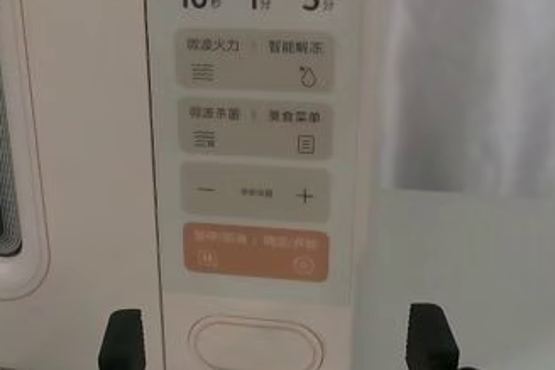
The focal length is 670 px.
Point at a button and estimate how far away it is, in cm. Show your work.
Location: (232, 345)
Edge pixels: (189, 341), (322, 353)
Span in pixels = √((322 − 189)² + (353 − 341)²) = 134 px
Actual span ≈ 5.7 cm
Distance = focal length × actual span ÷ span in pixels = 670 × 5.7 ÷ 134 = 28.5 cm
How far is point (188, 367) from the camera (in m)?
0.292
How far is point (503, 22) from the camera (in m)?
0.546
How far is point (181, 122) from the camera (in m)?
0.255
